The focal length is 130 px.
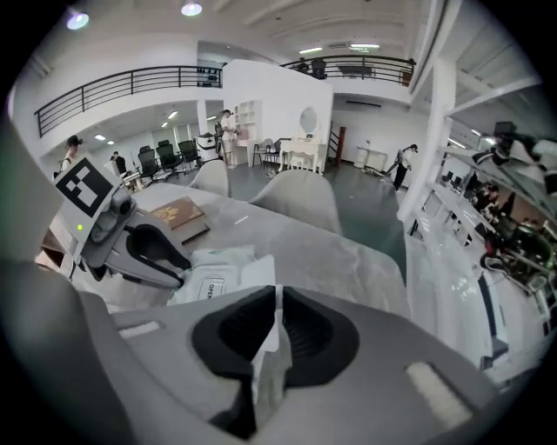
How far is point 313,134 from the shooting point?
8.996 feet

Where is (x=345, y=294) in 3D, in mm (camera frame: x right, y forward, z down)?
(106, 180, 116)

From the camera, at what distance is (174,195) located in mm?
475

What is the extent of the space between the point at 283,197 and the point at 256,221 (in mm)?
269

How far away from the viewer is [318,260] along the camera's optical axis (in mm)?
234

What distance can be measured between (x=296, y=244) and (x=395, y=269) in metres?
0.22

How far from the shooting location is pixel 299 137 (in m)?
2.85

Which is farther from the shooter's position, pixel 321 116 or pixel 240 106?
pixel 240 106

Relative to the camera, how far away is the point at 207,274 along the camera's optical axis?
158 mm

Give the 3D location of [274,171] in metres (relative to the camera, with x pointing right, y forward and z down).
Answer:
(-0.105, 3.253, -1.297)

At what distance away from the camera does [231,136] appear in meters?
3.22

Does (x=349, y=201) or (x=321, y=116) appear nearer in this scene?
(x=349, y=201)

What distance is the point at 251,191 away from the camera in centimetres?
240.9

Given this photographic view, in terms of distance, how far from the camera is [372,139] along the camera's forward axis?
3.82 meters

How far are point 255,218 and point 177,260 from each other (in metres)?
0.21

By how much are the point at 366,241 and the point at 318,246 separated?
1493 millimetres

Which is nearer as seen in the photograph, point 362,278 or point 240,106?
point 362,278
